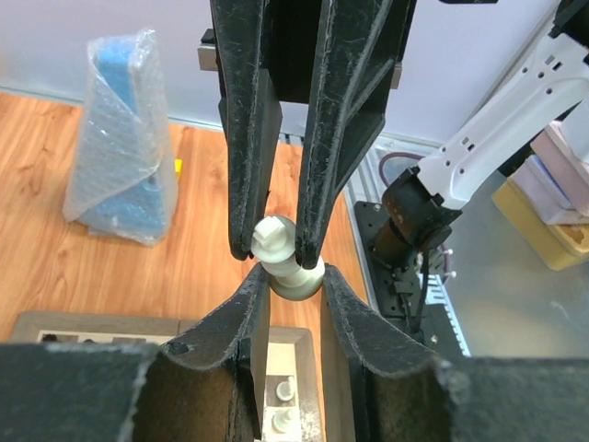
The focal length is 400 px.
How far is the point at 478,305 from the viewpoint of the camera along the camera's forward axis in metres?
0.57

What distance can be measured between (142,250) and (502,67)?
687mm

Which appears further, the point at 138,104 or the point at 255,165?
the point at 138,104

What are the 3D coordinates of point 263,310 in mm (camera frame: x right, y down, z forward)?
(-8, 24, 108)

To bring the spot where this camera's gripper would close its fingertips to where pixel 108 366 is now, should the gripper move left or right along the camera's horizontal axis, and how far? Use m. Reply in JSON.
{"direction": "left", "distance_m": 0.017}

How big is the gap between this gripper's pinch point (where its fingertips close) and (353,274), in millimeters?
409

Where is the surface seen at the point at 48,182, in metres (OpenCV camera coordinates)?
(-0.305, -0.047, 0.494)

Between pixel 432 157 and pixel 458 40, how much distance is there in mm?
331

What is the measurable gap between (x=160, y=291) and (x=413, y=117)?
23.08 inches

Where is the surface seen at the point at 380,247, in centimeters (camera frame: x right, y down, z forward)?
(12.0, 3.7, 55.6)

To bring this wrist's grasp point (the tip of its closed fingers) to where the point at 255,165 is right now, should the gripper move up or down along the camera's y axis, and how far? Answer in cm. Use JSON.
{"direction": "up", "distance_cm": 3.3}

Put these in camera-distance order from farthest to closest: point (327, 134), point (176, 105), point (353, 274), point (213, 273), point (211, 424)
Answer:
point (176, 105)
point (353, 274)
point (213, 273)
point (327, 134)
point (211, 424)

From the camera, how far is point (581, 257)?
65.8cm

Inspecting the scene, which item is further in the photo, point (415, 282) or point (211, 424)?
point (415, 282)

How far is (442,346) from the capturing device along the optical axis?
509 millimetres

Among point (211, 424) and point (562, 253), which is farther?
point (562, 253)

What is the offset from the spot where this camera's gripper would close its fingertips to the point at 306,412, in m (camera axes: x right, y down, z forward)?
(0.010, 0.168, 0.236)

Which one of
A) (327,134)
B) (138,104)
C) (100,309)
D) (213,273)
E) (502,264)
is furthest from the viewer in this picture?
(502,264)

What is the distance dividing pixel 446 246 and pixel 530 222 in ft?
0.61

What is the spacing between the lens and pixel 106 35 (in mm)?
607

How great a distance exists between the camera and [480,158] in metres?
0.42

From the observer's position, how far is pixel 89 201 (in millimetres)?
438

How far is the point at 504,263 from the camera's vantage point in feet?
2.13

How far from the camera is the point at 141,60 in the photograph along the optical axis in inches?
14.28

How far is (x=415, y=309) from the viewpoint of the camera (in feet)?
1.73

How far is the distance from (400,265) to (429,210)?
0.12 m

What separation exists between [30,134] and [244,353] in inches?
23.37
